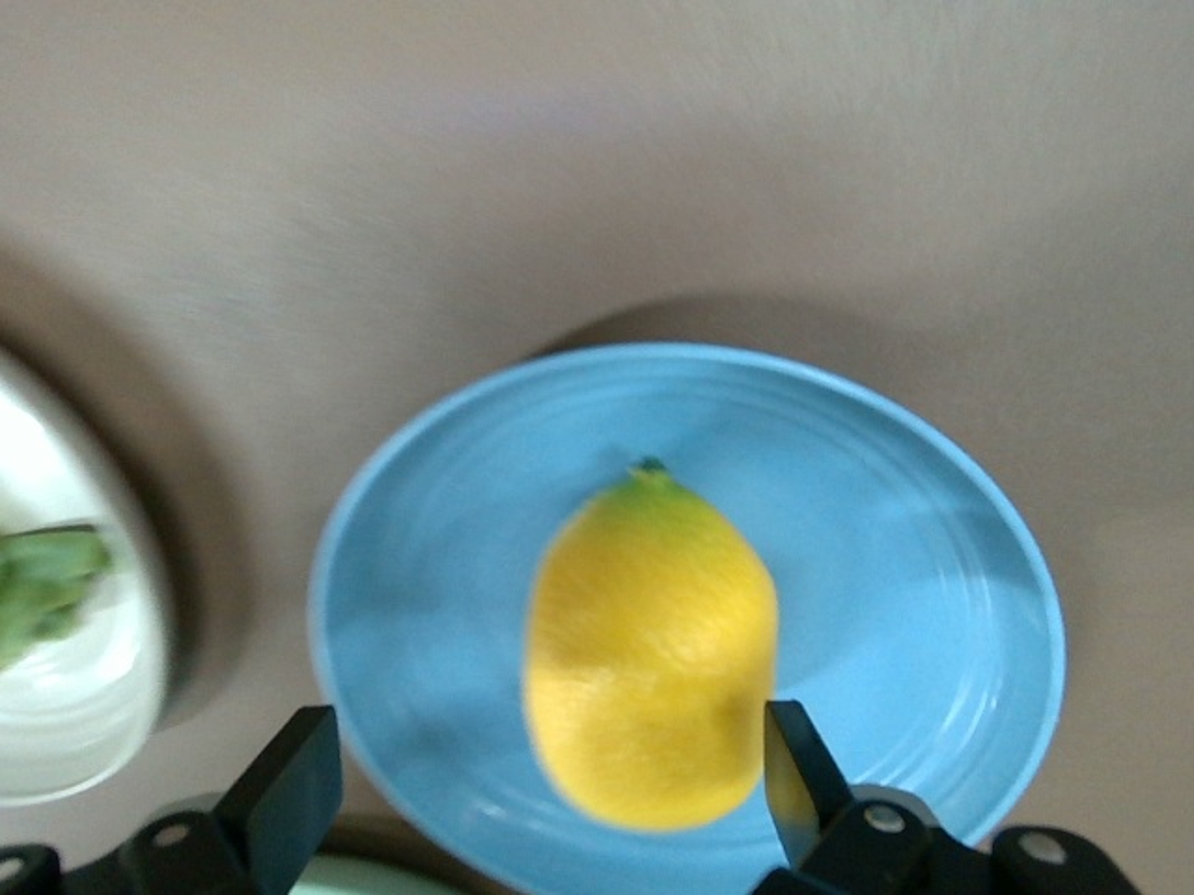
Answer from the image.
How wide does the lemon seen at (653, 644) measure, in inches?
To fit around the lemon seen at (653, 644), the fingers should spread 2.3 in.
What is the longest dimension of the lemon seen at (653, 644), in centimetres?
Taking its longest dimension, the lemon seen at (653, 644) measures about 8.7 cm.
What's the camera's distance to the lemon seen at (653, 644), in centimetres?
The lemon seen at (653, 644) sits 15.9 cm from the camera.
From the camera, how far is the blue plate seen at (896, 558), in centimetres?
The camera is separated from the blue plate seen at (896, 558) by 19.6 cm.
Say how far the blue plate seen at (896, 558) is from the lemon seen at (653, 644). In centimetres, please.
The estimated distance from the lemon seen at (653, 644) to the blue plate seen at (896, 558) is 7.9 cm.
